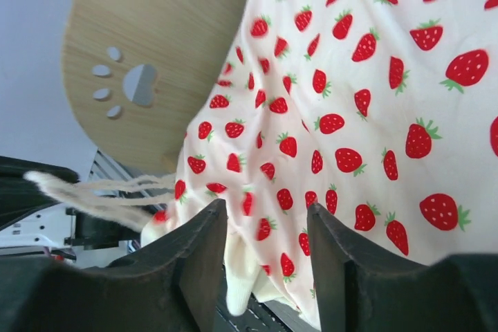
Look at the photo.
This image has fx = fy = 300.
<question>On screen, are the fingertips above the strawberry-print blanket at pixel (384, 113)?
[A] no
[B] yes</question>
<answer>A</answer>
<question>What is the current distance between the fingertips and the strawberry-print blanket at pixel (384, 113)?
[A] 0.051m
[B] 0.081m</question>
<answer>B</answer>
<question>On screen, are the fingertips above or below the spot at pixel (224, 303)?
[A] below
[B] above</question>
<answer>B</answer>
